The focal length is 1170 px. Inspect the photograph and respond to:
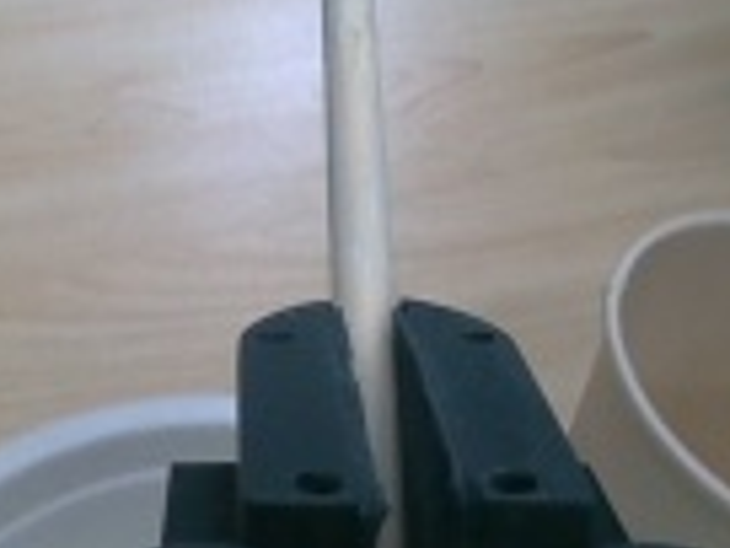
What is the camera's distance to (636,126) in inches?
15.00

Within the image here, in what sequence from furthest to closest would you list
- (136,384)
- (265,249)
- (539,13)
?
(539,13) > (265,249) > (136,384)

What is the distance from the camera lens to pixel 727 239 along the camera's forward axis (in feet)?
0.701

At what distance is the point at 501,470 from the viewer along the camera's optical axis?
81 millimetres

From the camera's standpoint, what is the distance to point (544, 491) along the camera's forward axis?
78 mm

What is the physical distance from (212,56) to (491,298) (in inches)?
4.62

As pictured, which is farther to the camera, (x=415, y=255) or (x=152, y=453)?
(x=415, y=255)

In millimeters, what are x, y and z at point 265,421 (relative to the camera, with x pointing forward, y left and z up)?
(87, 8, -11)

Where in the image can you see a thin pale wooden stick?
(351,99)

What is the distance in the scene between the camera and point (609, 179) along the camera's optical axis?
0.357 metres

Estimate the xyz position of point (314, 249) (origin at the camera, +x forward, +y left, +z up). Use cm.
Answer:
(30.6, 1.4, 0.6)

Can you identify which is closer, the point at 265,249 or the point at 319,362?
the point at 319,362

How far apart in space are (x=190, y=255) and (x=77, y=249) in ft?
0.093

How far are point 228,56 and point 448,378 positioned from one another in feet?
0.912

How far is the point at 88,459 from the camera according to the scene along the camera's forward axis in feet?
0.636

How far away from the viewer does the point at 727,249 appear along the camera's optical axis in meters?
0.215

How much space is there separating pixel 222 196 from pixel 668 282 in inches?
5.37

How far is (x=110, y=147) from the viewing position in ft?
1.035
